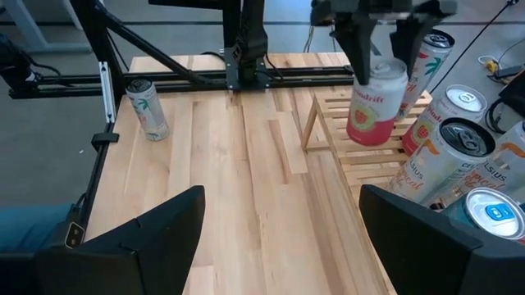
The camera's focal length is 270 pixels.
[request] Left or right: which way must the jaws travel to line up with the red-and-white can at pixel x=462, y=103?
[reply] Right.
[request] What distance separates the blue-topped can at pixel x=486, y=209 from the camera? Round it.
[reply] Approximately 25 cm.
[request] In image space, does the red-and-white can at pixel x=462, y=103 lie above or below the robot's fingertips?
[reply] Above.
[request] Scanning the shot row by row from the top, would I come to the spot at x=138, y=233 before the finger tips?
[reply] No.
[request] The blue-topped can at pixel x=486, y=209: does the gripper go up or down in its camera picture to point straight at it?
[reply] Down.
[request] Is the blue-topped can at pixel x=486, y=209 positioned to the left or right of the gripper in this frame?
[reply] Right.
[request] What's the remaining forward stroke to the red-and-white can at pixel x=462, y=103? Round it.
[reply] Approximately 27 cm.
